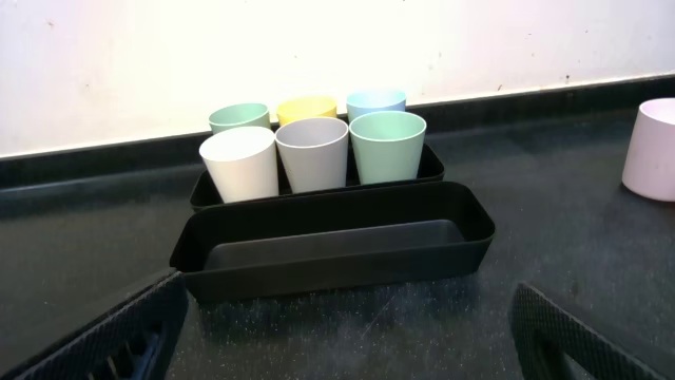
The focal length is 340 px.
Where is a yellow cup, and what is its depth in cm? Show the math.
Pixel: (308, 107)
Opposite edges: (278, 114), (335, 104)
Apparent size = sqrt((335 - 278)^2 + (114 - 104)^2) = 58 px
Real size ≈ 7.0 cm
Depth = focal length * real size / apparent size = 340 * 7.0 / 58 = 41.0 cm
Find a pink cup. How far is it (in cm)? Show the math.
Pixel: (650, 158)
Opposite edges: (648, 101), (648, 196)
Apparent size = 196 - 101 = 95 px
Real size ≈ 9.3 cm
Depth = focal length * real size / apparent size = 340 * 9.3 / 95 = 33.3 cm
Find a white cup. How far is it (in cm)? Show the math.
Pixel: (245, 143)
Opposite edges: (208, 168), (276, 158)
Apparent size = sqrt((276 - 208)^2 + (168 - 158)^2) = 69 px
Real size ≈ 6.4 cm
Depth = focal length * real size / apparent size = 340 * 6.4 / 69 = 31.5 cm
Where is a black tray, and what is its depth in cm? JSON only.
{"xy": [406, 232], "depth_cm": 32.6}
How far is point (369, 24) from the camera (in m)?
0.431
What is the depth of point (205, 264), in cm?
31.5
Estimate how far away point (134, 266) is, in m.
0.329
